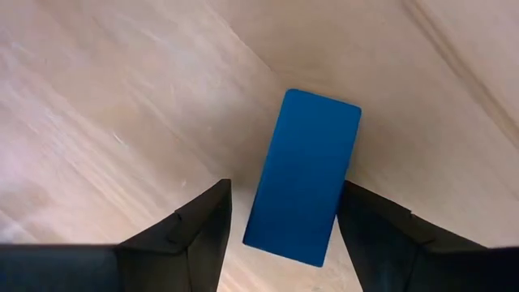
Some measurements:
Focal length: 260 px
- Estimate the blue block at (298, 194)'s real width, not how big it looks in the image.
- 1.1in
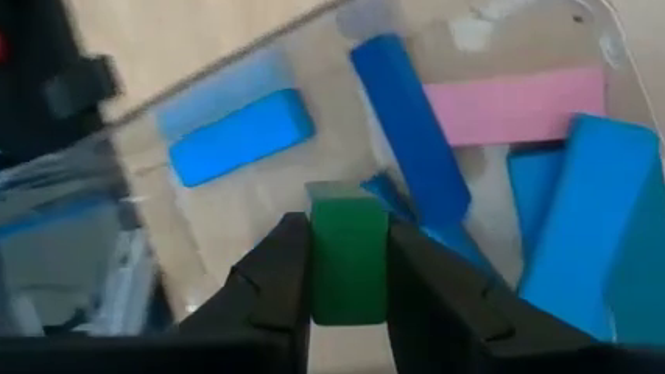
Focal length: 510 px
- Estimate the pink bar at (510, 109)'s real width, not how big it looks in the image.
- 0.9in
